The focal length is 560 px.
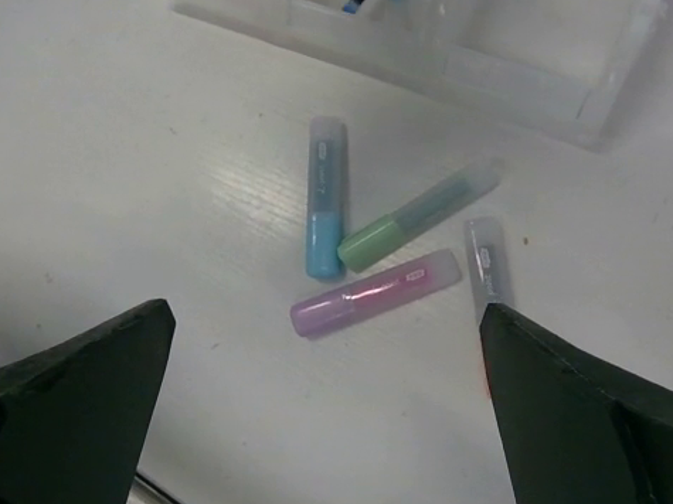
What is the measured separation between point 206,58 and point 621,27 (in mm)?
312

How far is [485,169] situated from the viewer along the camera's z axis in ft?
1.22

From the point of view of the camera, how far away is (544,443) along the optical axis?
0.339 feet

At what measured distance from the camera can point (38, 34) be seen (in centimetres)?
50.6

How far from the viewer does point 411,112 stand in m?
0.40

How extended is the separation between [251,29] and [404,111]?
146 mm

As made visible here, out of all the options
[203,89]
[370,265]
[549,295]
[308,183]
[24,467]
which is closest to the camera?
[24,467]

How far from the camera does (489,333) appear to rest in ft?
0.47

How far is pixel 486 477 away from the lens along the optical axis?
34.9cm

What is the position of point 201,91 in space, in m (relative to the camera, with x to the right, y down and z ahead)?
(-0.109, -0.130, 0.449)

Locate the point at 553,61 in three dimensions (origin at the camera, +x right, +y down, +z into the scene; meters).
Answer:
(0.149, -0.131, 0.377)

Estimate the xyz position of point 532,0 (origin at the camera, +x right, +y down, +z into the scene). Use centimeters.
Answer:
(13.9, -17.9, 38.7)

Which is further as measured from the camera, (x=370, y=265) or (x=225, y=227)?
(x=225, y=227)

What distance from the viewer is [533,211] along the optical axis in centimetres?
36.6

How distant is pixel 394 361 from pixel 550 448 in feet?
0.91

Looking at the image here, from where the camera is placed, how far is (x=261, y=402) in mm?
397

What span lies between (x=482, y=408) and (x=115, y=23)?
0.44 m

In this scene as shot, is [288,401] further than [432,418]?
Yes

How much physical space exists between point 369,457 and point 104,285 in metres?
0.25

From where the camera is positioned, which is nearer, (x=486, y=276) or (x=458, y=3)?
(x=486, y=276)

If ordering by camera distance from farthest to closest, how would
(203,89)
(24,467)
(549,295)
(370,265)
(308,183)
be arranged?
1. (203,89)
2. (308,183)
3. (370,265)
4. (549,295)
5. (24,467)

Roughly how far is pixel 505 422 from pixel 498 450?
246mm

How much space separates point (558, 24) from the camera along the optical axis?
38.0cm
